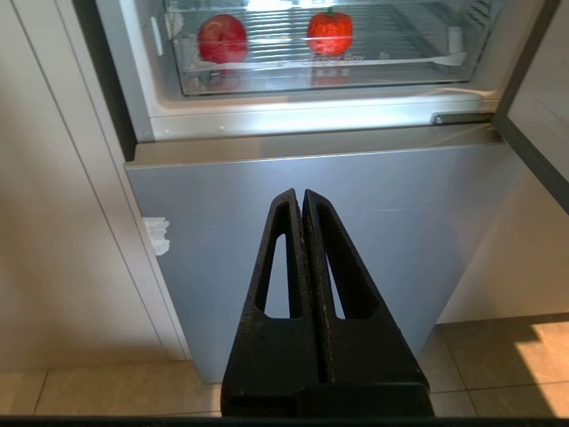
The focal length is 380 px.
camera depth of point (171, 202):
0.567 meters
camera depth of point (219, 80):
0.569 meters
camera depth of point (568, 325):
1.263 meters
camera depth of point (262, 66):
0.576 meters
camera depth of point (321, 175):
0.563 meters
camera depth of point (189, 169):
0.531 meters
